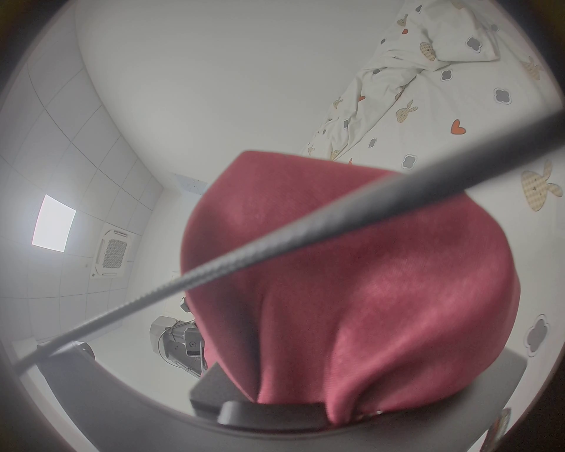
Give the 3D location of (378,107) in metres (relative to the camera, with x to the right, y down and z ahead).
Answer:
(0.349, -0.430, 0.401)

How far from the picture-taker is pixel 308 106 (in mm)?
842

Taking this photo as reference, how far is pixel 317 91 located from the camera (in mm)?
727

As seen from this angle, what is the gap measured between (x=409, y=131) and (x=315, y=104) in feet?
2.52

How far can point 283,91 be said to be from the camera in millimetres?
779

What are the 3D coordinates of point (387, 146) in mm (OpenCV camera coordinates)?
(323, -247, 370)

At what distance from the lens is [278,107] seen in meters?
0.90

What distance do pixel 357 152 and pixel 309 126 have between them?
2.101 feet

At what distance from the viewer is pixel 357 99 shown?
1.529 ft

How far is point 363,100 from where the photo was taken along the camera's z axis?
1.451ft

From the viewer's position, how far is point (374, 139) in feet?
1.43

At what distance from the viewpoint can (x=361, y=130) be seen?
0.50m

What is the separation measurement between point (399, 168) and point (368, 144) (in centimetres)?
21.6

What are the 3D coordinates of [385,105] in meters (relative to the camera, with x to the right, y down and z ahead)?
(0.362, -0.424, 0.374)

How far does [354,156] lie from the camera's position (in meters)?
0.55
